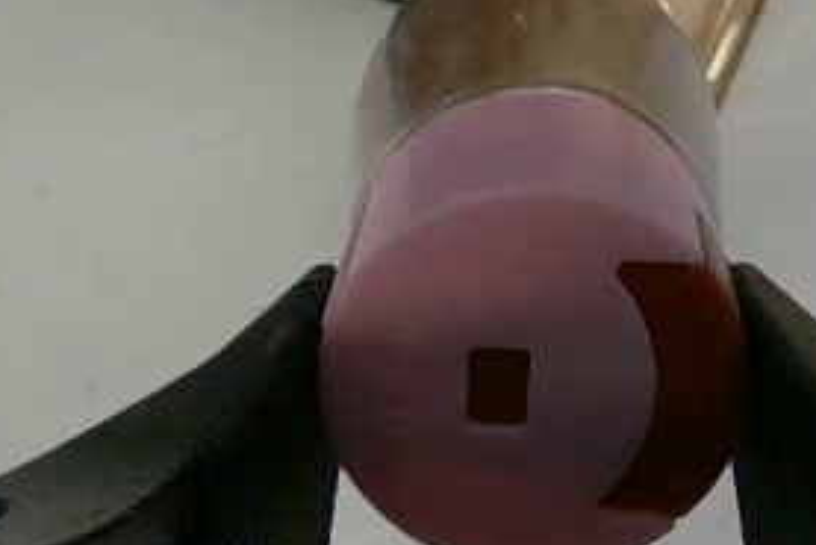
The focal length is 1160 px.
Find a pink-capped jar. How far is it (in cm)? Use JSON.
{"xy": [531, 357], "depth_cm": 12.1}
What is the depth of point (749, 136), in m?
0.350
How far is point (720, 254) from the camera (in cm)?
13.1
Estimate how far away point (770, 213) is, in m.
0.350
